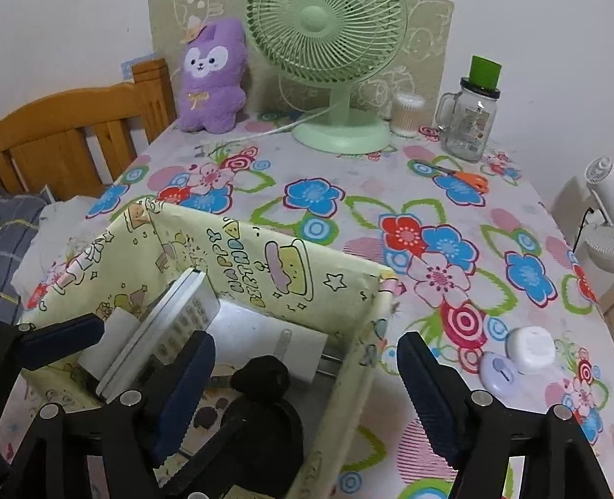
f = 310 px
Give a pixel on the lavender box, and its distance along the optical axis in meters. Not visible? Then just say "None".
None
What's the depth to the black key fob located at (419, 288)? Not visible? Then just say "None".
None
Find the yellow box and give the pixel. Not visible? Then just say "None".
(308, 265)
